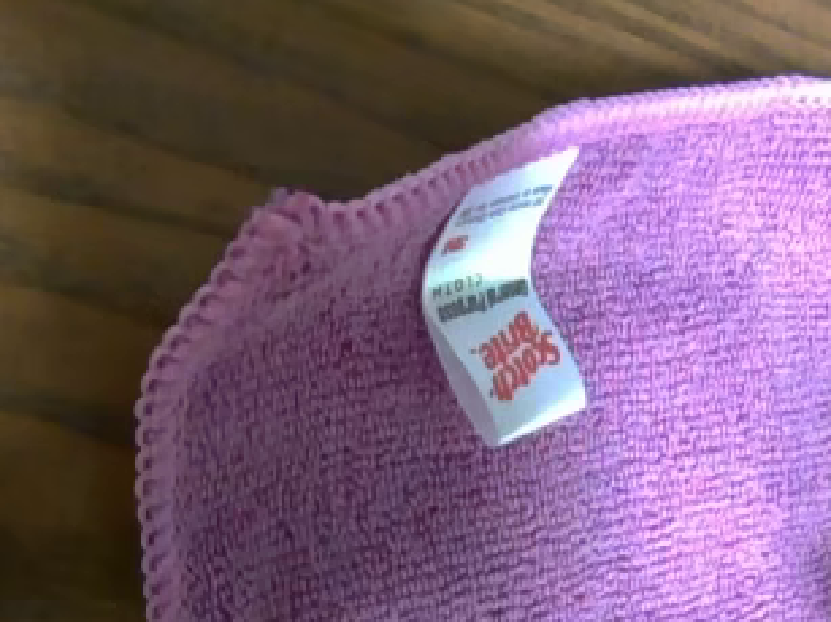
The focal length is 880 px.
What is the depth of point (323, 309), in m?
0.10
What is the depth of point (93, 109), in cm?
10.1
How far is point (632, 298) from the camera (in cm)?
12.6
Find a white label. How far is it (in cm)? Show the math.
Pixel: (510, 363)
Endpoints: (498, 176), (507, 441)
Size in pixels = √((507 − 498)² + (441 − 176)²) = 265 px
Real size ≈ 3.3 cm
Depth = focal length × real size / size in pixels = 880 × 3.3 / 265 = 11.0 cm
